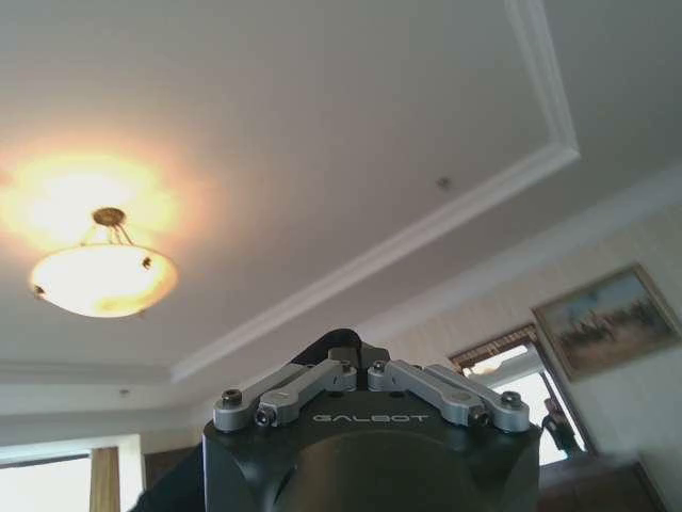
Tell which is farther away: point (152, 297) or point (134, 385).
=> point (134, 385)
Please tell me the depth of point (450, 148) as seen from the camera. (in m) Just the number.
=> 2.2
Need the farther of point (535, 265) and point (648, 348) from the camera.
=> point (535, 265)
Camera distance of point (450, 209)? (in m) Just the number.
=> 2.8
How far off is point (367, 34) from whoever took this picture? (in m) Just the number.
=> 1.5
